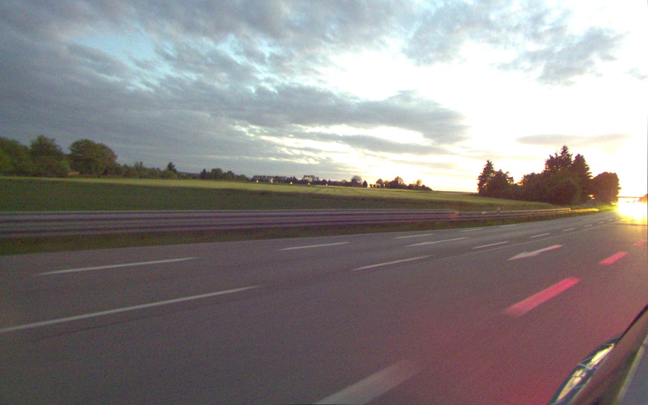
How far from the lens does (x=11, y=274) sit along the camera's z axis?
686 cm

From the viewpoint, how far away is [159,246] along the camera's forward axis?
1137cm

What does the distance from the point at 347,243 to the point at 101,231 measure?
27.7 ft

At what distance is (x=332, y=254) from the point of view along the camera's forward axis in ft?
31.9

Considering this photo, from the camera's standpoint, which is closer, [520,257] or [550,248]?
[520,257]

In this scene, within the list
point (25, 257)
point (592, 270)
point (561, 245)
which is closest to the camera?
point (592, 270)

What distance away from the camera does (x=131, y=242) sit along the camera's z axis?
39.5 ft

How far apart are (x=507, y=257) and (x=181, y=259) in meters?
8.84

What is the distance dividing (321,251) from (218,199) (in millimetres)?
24275

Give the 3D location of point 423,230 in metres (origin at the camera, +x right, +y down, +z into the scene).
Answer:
(5.74, 1.68, 18.54)

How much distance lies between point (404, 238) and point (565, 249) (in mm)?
5526

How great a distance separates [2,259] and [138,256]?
3342mm

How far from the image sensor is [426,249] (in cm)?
1078

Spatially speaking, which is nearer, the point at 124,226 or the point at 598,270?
the point at 598,270

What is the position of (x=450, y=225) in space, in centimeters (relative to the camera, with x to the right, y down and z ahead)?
(850, 169, 2183)

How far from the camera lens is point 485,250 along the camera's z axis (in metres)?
10.5

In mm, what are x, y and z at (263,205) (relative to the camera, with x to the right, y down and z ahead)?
(-4807, 516, 28509)

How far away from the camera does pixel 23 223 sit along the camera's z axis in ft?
33.1

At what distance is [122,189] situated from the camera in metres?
39.9

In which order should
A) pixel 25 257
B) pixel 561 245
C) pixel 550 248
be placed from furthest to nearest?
pixel 561 245 → pixel 550 248 → pixel 25 257

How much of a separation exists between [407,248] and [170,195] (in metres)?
29.4

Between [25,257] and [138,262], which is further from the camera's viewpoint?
[25,257]

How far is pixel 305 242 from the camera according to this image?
12673 millimetres
